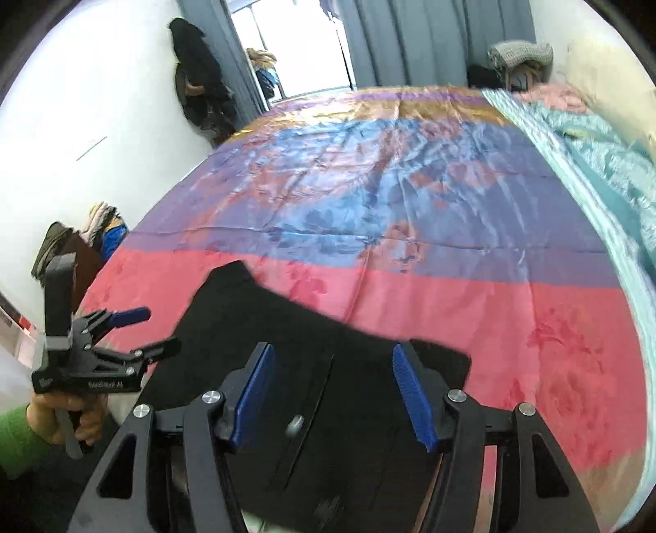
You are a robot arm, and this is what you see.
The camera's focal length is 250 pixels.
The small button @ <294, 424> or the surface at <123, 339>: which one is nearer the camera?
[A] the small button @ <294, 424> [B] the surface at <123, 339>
A
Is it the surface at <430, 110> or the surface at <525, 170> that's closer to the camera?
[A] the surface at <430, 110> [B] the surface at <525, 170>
B
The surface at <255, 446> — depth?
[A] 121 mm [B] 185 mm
B
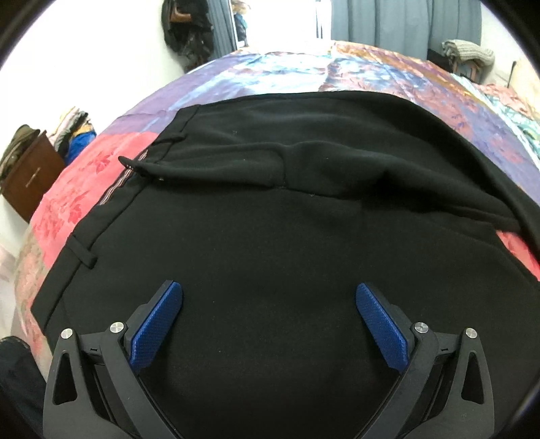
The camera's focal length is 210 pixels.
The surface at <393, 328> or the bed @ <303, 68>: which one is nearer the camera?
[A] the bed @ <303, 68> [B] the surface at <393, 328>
B
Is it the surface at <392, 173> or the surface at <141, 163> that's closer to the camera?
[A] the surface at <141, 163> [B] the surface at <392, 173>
B
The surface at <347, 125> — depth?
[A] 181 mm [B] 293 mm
A
